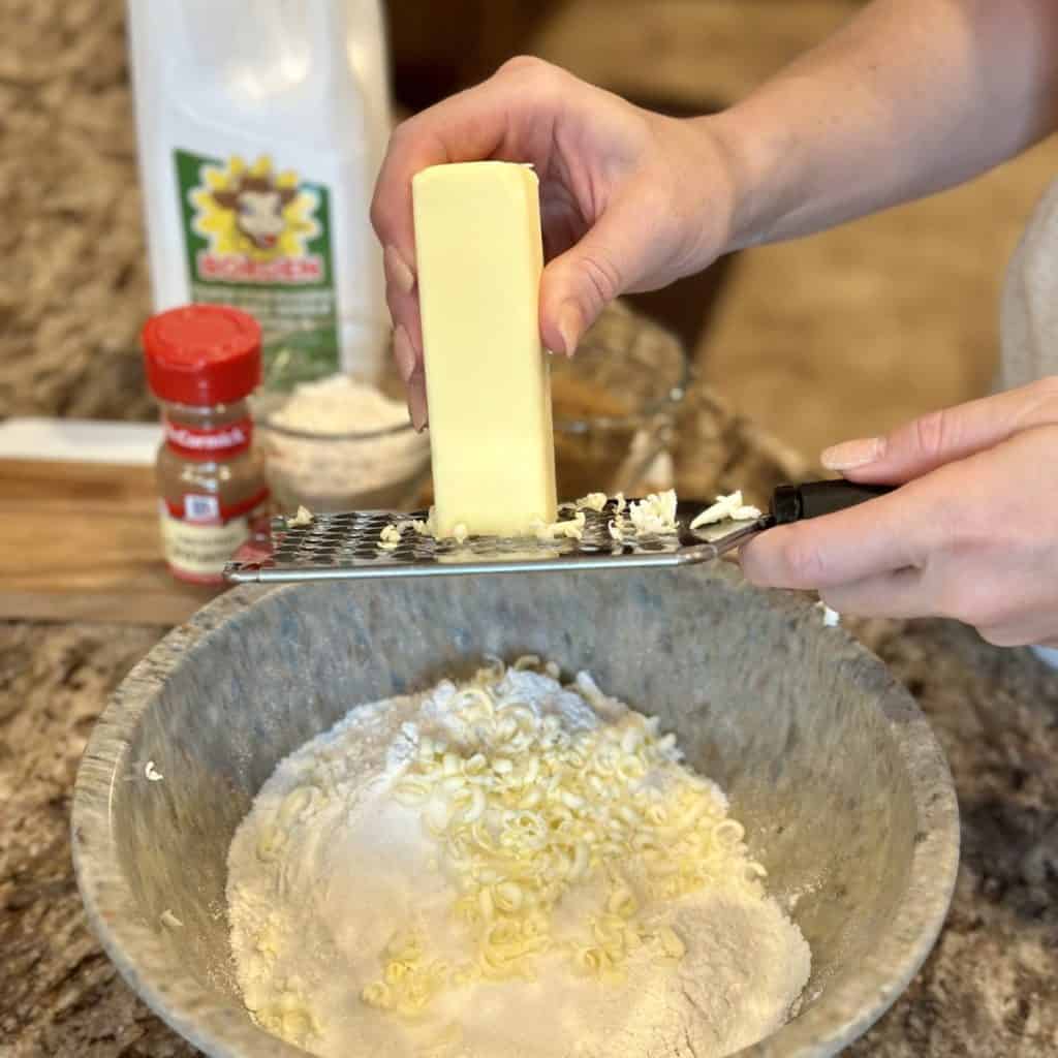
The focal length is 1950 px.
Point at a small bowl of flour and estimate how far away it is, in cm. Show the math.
Location: (342, 446)
Endpoints: (259, 428), (429, 468)
Size in the image = sqrt((429 - 259)**2 + (468 - 428)**2) = 175 px
Real size ~ 7.0 cm
Distance from the camera = focal length * real size / size in the image = 1950 * 7.0 / 175 = 78.0 cm
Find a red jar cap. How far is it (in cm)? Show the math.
Location: (203, 354)
Endpoints: (144, 353), (260, 355)
Size in the image = sqrt((260 - 144)**2 + (355 - 353)**2) = 116 px
Real size ~ 4.2 cm
Distance from the camera = focal length * real size / size in the image = 1950 * 4.2 / 116 = 70.6 cm
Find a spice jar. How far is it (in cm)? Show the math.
Location: (207, 436)
Endpoints: (203, 305), (211, 582)
Size in the image = sqrt((211 - 203)**2 + (582 - 305)**2) = 277 px
Real size ~ 10.4 cm
Distance from the camera = focal length * real size / size in the image = 1950 * 10.4 / 277 = 73.2 cm
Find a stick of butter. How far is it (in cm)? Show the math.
Location: (485, 346)
Endpoints: (472, 162), (497, 533)
Size in the image = sqrt((497 - 472)**2 + (533 - 162)**2) = 372 px
Real size ~ 11.5 cm
Distance from the camera = focal length * real size / size in the image = 1950 * 11.5 / 372 = 60.3 cm
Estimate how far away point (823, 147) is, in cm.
74.5
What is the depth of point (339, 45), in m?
0.81
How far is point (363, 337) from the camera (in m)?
0.87
